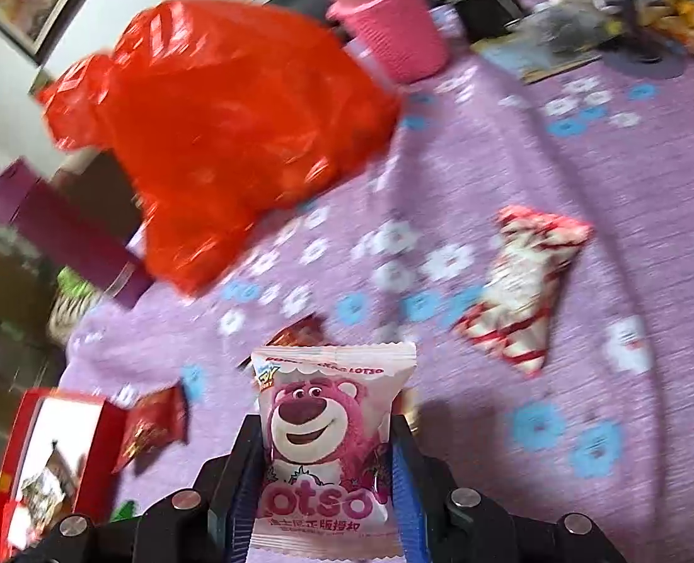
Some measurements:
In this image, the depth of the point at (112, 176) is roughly 48.5 in.
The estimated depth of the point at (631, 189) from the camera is 6.2 in.
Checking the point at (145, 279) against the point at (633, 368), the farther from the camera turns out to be the point at (145, 279).
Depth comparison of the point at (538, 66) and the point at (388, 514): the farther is the point at (538, 66).
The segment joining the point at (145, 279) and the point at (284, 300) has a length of 8.9 in.
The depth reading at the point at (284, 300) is 9.8 in.
